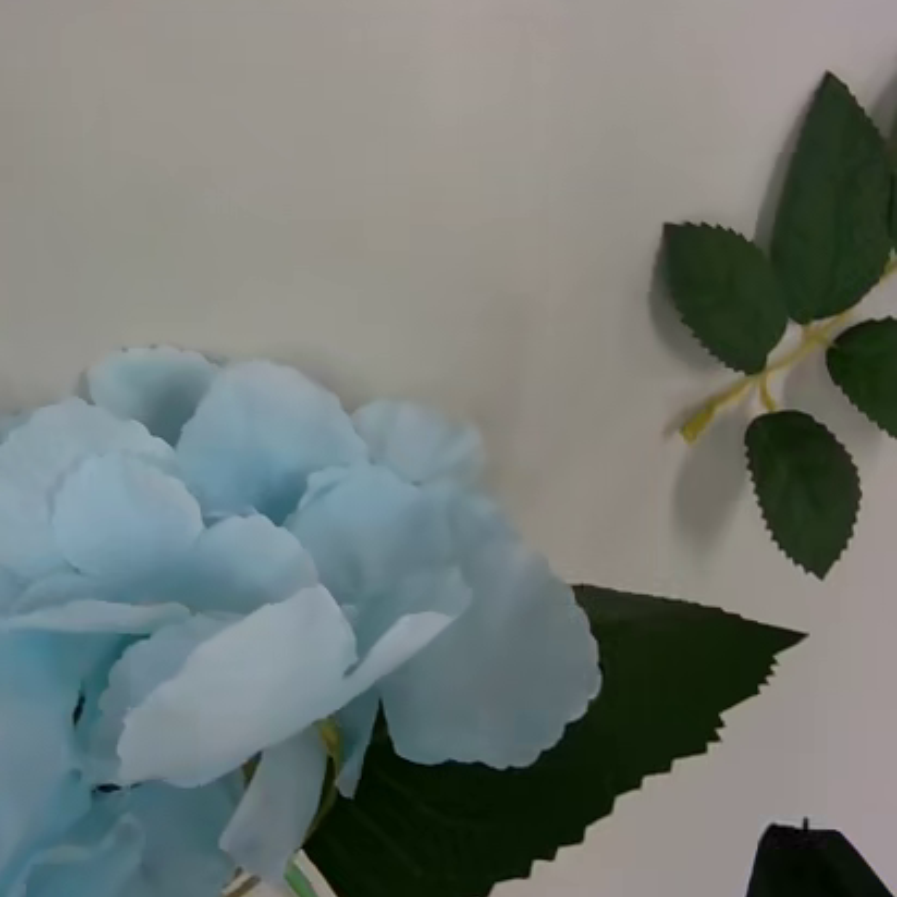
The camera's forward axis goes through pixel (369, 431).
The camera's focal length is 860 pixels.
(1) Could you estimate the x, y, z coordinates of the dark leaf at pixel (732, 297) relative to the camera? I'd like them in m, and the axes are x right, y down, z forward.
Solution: (0.091, -0.034, 0.213)
